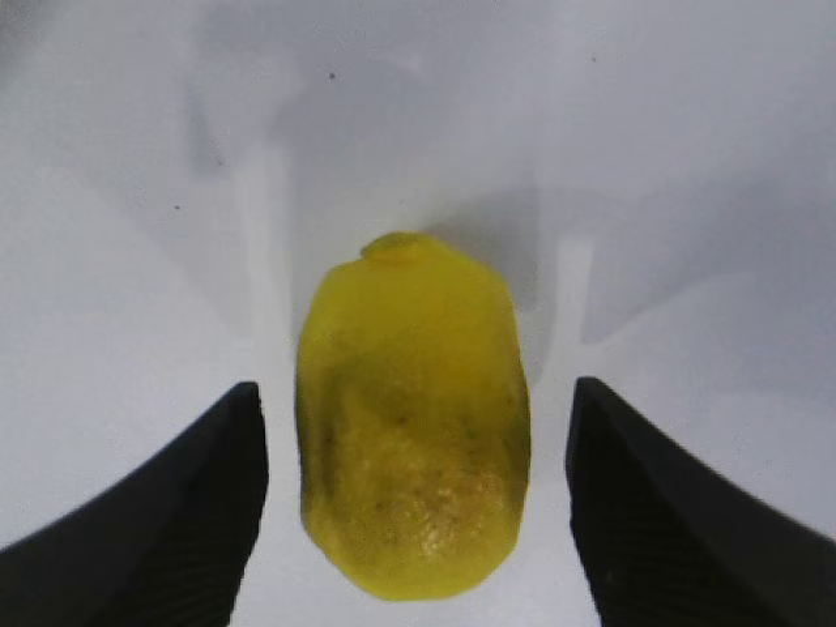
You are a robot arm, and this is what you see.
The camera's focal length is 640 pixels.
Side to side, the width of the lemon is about 3.9 centimeters.
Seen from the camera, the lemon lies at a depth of 9.8 centimeters.
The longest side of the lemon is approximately 6.1 centimeters.
